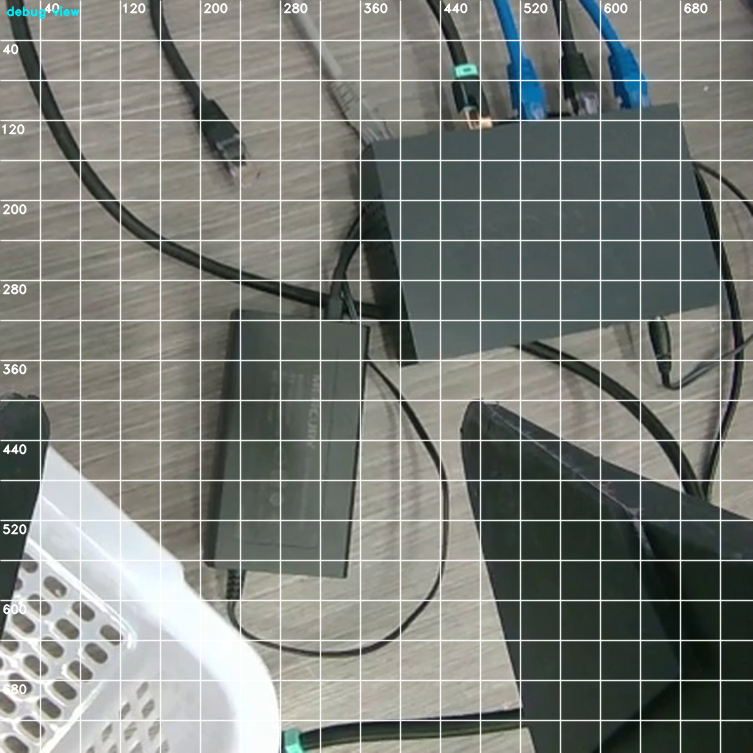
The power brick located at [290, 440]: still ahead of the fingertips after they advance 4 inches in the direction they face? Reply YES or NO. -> NO
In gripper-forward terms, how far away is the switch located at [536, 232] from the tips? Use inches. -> 6.3 inches from the fingertips.
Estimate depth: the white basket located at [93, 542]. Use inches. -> Looks like 8.4 inches.
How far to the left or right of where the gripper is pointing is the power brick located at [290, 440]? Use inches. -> It's 0.5 inches to the right.
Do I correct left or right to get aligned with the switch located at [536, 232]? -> Confirmed: right.
